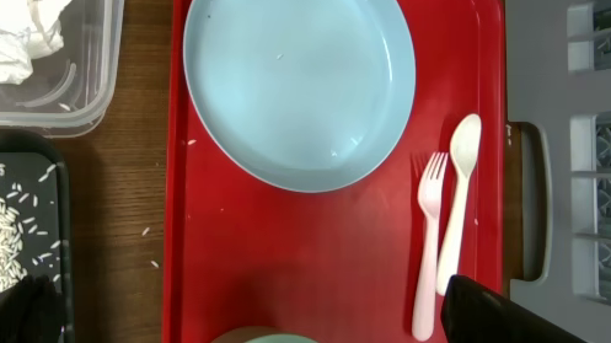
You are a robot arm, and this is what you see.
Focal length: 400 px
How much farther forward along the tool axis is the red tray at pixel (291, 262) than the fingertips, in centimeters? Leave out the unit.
16.1

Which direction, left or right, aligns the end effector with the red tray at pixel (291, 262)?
right

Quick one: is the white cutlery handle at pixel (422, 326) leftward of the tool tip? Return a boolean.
false

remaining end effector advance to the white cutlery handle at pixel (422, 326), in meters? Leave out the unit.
0.163

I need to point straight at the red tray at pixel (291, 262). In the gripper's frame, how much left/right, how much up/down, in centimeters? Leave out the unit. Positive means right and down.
[3.0, 13.0]

